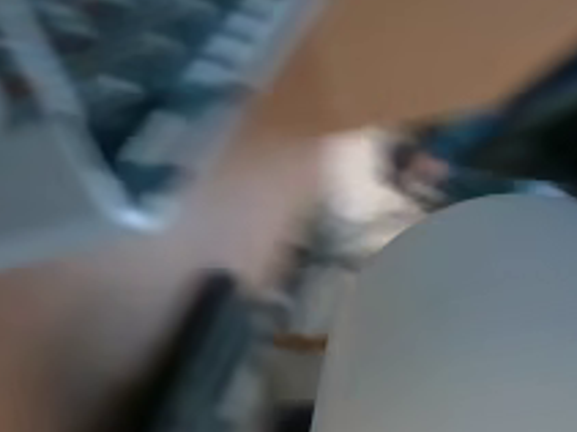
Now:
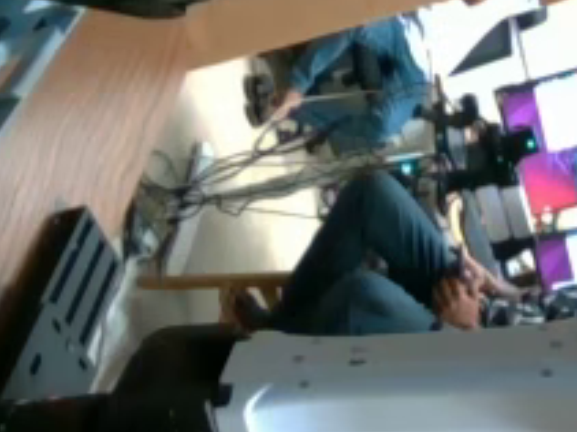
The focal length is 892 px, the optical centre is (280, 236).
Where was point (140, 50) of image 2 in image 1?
[285, 122]
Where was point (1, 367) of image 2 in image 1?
[144, 421]
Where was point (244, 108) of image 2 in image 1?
[376, 173]
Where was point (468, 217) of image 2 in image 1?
out of view
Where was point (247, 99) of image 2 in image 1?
[379, 165]
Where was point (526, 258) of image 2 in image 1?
out of view
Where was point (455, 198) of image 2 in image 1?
out of view
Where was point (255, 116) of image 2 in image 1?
[386, 182]
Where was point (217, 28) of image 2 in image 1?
[364, 100]
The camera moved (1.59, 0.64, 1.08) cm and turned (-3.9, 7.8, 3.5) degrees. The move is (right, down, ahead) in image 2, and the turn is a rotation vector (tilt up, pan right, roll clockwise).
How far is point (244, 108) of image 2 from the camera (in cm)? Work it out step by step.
Same point in image 1: (376, 173)
Lens distortion: small
With the camera's turn undone = (376, 173) rotated by (3.9, -7.8, -3.5) degrees = (249, 110)
Disparity in x = 249 - 244 = 5 px, too small to triangulate
Depth by eye ≈ 312.8 cm
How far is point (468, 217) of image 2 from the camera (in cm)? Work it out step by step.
Same point in image 1: out of view, so can't triangulate
Depth by eye ≈ 282.9 cm
